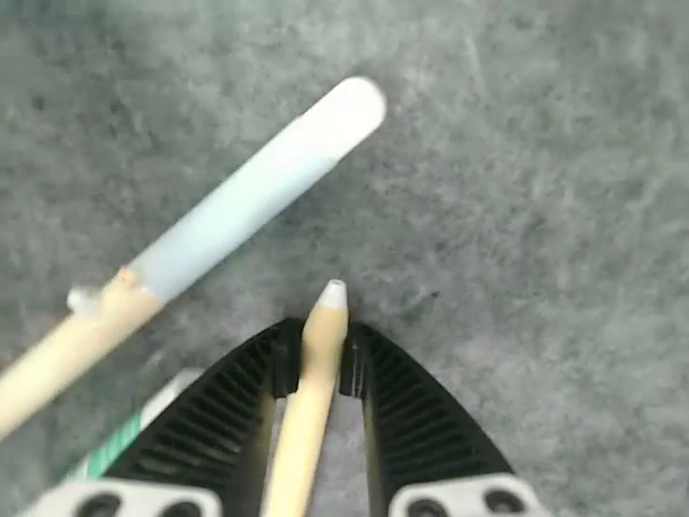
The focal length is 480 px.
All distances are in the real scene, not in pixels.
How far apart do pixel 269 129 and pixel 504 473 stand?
81 mm

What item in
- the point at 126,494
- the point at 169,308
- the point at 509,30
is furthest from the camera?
the point at 169,308

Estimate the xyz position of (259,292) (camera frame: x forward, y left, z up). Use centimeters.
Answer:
(11.7, 2.3, -0.8)

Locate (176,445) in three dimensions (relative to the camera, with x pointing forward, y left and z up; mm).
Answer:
(86, 32, -33)

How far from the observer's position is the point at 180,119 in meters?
0.105

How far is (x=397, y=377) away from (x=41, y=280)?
3.45 inches

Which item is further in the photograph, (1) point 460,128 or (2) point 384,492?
(1) point 460,128

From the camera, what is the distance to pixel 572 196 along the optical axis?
0.354 feet

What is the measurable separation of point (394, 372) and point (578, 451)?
0.193 feet

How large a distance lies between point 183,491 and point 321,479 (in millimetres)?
69

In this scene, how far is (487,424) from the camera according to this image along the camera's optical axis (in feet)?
0.413

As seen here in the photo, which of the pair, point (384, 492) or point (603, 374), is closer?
point (384, 492)

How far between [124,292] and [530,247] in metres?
0.094

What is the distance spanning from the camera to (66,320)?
0.116m

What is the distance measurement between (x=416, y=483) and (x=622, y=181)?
0.077m

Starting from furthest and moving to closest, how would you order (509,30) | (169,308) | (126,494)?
(169,308) → (509,30) → (126,494)

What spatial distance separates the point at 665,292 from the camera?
0.374 ft

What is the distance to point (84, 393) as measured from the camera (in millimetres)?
127

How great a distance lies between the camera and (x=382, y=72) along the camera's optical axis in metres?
0.101

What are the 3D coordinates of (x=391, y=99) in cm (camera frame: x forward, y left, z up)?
(10.3, -0.8, 3.4)

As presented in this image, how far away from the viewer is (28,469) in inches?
5.25

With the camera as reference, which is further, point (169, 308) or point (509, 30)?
point (169, 308)

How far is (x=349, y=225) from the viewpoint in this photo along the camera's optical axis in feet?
0.364
